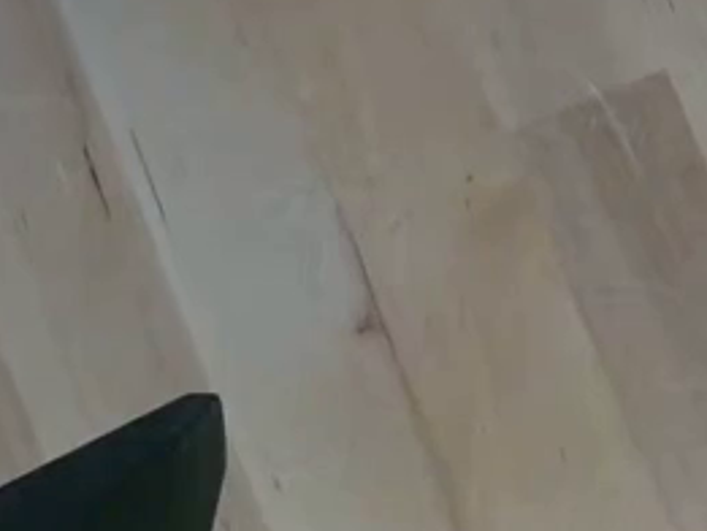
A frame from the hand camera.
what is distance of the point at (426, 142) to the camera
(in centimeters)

21.6 centimeters

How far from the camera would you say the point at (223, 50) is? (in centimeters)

22.4 centimeters

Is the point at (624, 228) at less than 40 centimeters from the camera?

yep

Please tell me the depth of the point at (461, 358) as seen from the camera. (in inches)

8.3 inches

